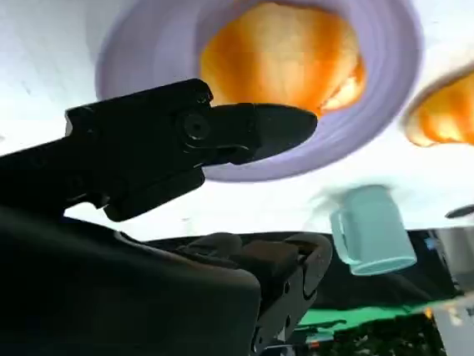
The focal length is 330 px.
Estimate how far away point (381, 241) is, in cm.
38.1
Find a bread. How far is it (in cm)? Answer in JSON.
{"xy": [284, 54], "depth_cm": 16.7}
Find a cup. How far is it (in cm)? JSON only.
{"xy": [371, 231], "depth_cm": 38.6}
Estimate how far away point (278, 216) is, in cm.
46.5
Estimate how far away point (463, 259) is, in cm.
175.9
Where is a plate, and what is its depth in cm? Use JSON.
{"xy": [392, 96], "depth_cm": 23.0}
